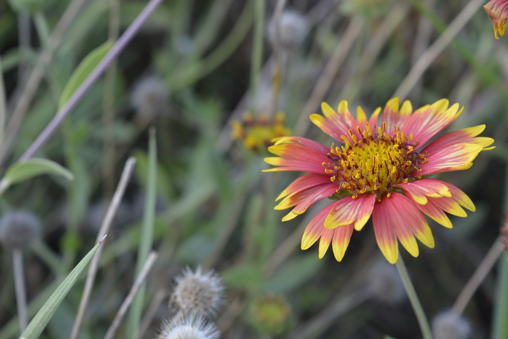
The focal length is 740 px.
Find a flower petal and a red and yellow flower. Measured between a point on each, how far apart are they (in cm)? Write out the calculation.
Flower petal: at (459, 139), depth ≈ 19.9 cm
Red and yellow flower: at (378, 175), depth ≈ 20.3 cm
Difference across the image ≈ 2.3 cm
Depth difference = 20.3 − 19.9 = 0.4 cm
Total distance = √(difference across the image² + depth difference²) = √(2.3² + 0.4²) = 2.3 cm
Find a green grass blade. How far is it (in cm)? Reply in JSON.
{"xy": [144, 235], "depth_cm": 22.6}
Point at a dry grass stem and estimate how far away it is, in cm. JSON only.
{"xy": [328, 74], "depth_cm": 31.0}
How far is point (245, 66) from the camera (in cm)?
40.7
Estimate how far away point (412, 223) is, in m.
0.185
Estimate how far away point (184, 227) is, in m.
0.317
